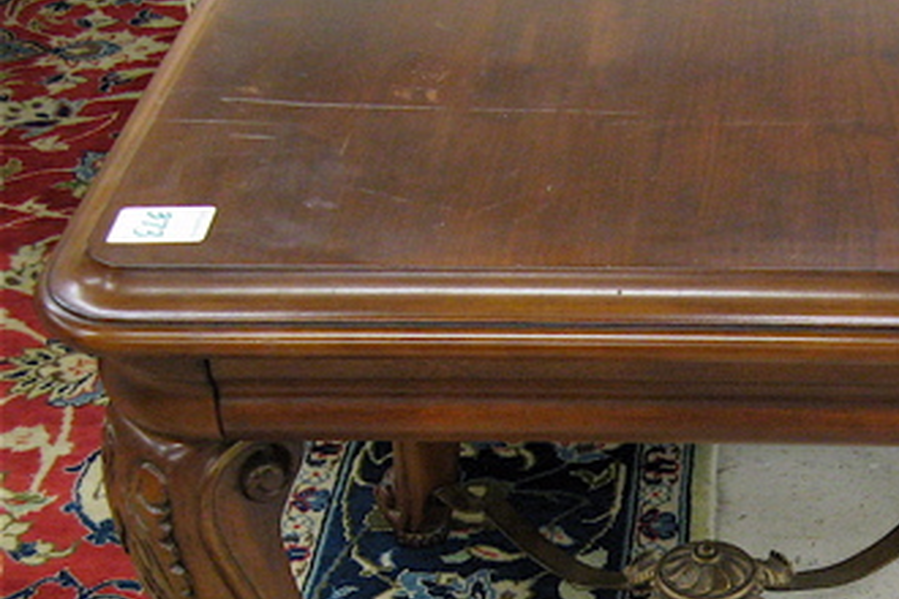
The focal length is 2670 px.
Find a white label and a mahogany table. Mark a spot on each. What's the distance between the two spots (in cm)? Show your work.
White label: at (162, 224), depth: about 130.4 cm
Mahogany table: at (687, 254), depth: about 127.3 cm
Difference across the image: about 25.8 cm
Depth difference = 130.4 - 127.3 = 3.1 cm
Distance = sqrt(difference across the image^2 + depth difference^2) = sqrt(25.8^2 + 3.1^2) = 26.0 cm
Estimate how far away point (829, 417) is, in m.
1.30
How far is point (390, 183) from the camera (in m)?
1.33
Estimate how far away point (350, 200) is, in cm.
131.6
